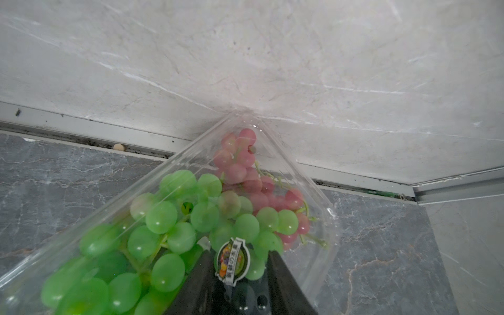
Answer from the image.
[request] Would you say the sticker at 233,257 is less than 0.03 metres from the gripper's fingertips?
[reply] Yes.
